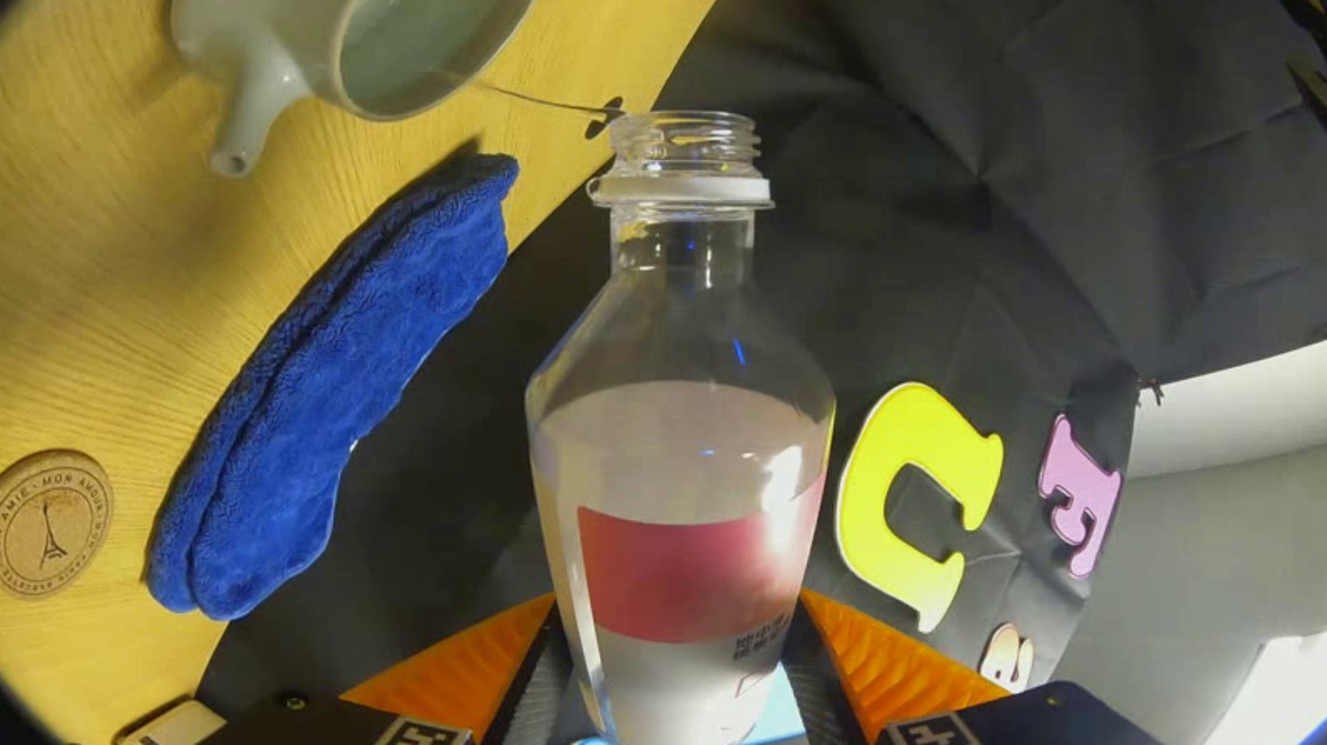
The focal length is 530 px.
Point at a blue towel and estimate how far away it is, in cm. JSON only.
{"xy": [405, 279], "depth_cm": 26.6}
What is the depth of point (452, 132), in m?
0.249
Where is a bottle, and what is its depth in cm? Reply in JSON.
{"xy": [679, 390], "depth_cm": 8.2}
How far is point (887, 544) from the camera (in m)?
0.637
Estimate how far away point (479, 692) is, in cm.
8.2
